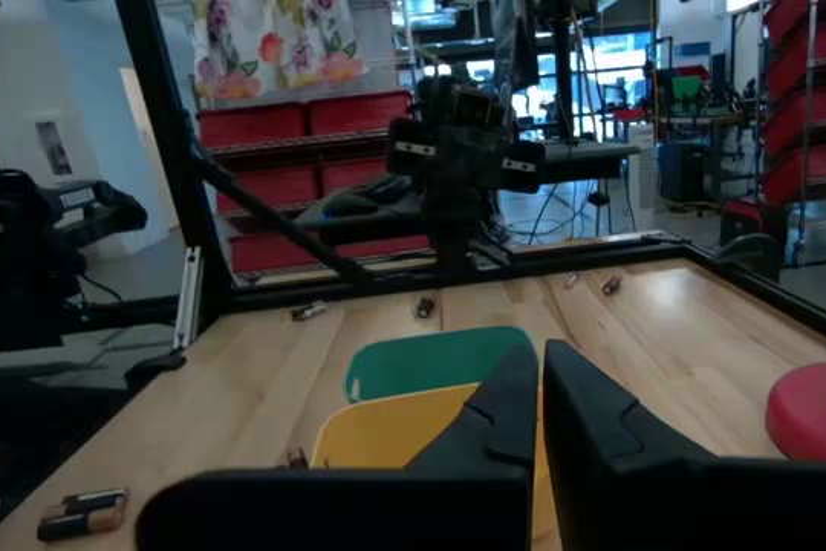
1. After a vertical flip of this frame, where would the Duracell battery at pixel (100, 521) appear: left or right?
left
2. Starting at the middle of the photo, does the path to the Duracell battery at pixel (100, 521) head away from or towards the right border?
away from
